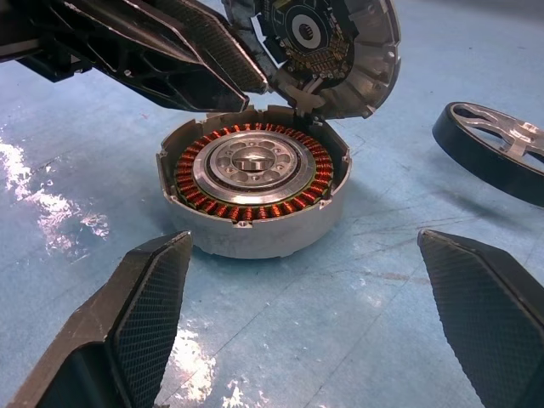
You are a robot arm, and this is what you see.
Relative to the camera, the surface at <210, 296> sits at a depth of 15.1 centimetres.
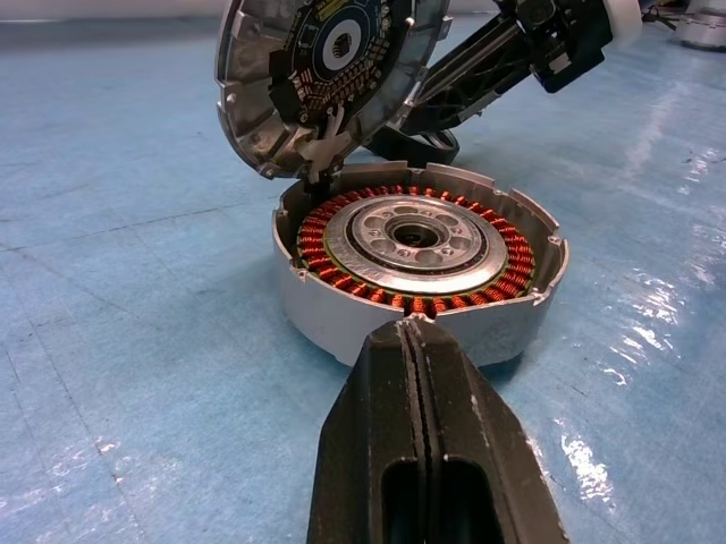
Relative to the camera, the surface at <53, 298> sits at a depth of 15.1 centimetres.
